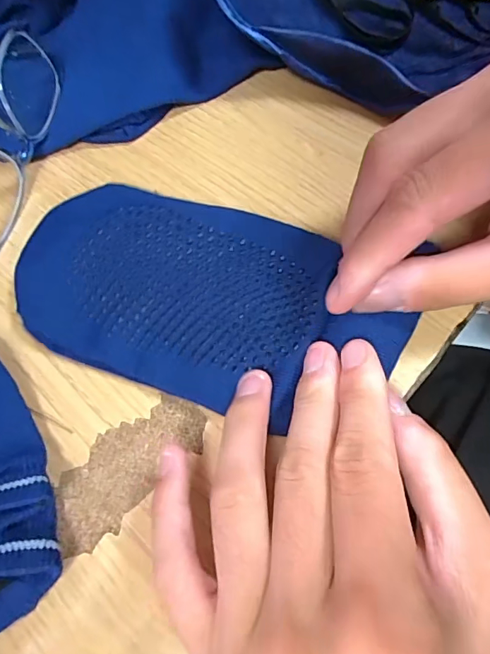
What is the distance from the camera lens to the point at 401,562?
0.113 m

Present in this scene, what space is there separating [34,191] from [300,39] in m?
0.154

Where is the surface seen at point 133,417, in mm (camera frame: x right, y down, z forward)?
(-45, 36, 187)

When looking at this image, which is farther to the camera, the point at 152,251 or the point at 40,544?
the point at 152,251

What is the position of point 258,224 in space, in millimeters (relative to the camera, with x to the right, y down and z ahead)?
(6, -44, 199)

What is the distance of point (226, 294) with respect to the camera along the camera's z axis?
0.199 m

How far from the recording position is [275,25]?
228 mm

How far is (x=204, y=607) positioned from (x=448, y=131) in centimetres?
16.2

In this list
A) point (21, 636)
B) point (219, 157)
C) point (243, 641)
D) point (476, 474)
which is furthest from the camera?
point (476, 474)

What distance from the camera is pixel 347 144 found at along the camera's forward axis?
23.3 centimetres

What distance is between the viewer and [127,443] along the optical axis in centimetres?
18.4

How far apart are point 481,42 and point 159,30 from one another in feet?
0.542

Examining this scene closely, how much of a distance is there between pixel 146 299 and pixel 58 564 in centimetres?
10.5

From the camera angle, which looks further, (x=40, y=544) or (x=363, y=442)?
(x=40, y=544)

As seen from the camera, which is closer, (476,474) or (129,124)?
(129,124)

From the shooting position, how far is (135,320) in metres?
0.198

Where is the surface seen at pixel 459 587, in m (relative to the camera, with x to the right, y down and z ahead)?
(0.061, 0.074, 0.132)

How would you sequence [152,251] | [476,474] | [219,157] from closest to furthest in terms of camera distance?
[152,251] → [219,157] → [476,474]

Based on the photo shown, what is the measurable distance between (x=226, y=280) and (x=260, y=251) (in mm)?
19

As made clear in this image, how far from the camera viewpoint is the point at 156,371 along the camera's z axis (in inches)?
7.42

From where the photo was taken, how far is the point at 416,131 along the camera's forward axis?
149mm

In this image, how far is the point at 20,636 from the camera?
0.160 metres

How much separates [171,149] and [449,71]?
0.469 feet
